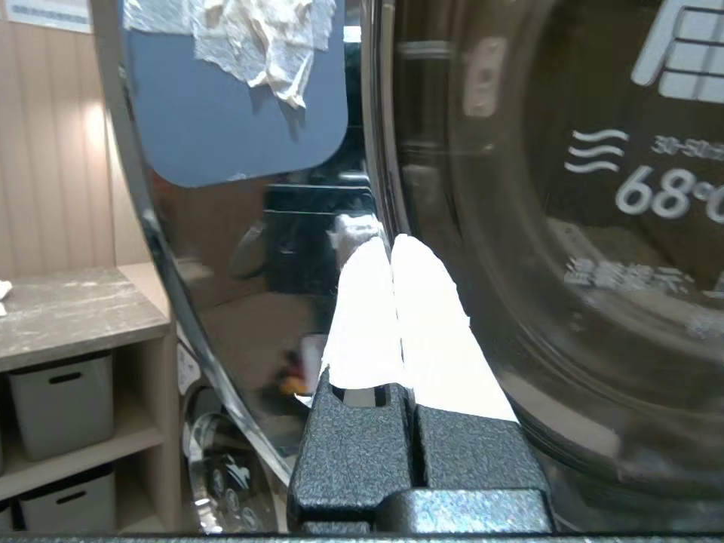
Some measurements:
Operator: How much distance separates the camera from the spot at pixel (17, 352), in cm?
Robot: 110.2 cm
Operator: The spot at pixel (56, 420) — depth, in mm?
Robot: 1331 mm
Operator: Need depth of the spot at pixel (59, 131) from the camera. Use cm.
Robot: 145.7 cm
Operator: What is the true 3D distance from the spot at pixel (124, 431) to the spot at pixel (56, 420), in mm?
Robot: 230 mm
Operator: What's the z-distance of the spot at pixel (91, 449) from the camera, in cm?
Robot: 142.7 cm
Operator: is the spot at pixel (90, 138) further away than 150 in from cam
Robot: no
